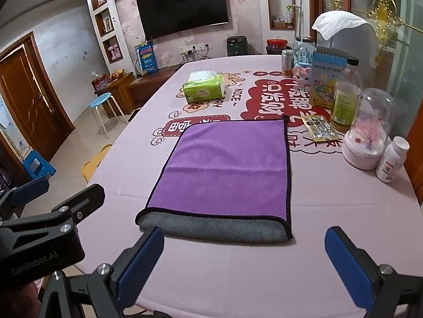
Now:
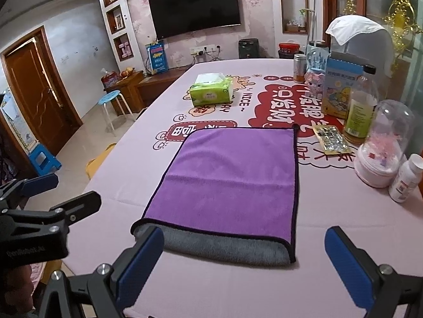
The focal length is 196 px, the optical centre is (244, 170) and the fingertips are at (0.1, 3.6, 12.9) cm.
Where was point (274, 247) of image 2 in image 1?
[272, 225]
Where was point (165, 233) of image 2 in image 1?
[168, 221]
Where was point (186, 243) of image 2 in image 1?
[190, 228]
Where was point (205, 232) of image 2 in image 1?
[207, 216]
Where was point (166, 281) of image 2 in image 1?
[172, 265]
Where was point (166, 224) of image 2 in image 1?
[170, 211]
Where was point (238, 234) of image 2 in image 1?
[238, 216]
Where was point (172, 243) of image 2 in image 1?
[175, 229]
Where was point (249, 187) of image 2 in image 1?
[245, 173]
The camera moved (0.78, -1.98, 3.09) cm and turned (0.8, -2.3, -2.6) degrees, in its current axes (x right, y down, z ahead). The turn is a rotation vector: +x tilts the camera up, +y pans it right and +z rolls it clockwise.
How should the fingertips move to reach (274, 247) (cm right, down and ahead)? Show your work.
In image 1: (272, 225)
Lens distortion: too large to triangulate
Depth: about 29.0 cm
Right of the camera: about 4.7 cm
Down from the camera: about 12.1 cm
From the fingertips = (right, down, depth) - fingertips = (4.7, 12.1, 29.0) - (0.1, 3.6, 12.9) = (4.6, 8.5, 16.1) cm
Would the fingertips close on that exact spot? no
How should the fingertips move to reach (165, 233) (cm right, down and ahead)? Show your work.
In image 1: (168, 221)
Lens distortion: too large to triangulate
Depth: about 31.6 cm
Right of the camera: about -14.1 cm
Down from the camera: about 11.2 cm
From the fingertips = (right, down, depth) - fingertips = (-14.1, 11.2, 31.6) - (0.1, 3.6, 12.9) = (-14.2, 7.6, 18.7) cm
Would the fingertips close on that exact spot? no
